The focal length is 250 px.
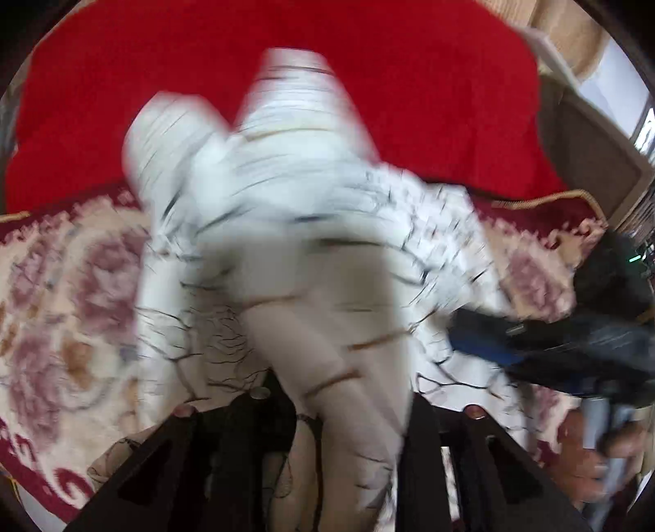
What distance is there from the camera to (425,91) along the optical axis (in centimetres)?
30.7

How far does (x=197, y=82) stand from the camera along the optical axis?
254mm

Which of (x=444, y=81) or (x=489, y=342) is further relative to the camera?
(x=444, y=81)

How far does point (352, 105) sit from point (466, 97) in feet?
0.750

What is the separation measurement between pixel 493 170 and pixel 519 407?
1.433ft

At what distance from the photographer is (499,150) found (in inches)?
14.47

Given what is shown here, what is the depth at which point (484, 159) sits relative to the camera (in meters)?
0.371

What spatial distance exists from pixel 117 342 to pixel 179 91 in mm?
359

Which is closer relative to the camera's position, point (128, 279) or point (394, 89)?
point (128, 279)

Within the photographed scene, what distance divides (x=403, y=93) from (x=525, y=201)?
368 mm

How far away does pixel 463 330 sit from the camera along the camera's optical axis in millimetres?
155

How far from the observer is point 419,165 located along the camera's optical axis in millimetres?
366

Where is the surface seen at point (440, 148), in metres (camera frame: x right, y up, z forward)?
(0.193, 0.225, 0.355)

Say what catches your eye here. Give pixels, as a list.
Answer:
- red bedspread (369, 61)
- white printed cloth (287, 213)
- floral plush blanket (62, 319)

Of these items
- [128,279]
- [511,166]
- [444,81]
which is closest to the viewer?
[128,279]

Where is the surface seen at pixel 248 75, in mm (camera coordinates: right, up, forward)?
(-117, 308, 269)

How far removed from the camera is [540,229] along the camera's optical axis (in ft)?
1.202

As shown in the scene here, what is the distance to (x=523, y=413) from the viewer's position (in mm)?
141
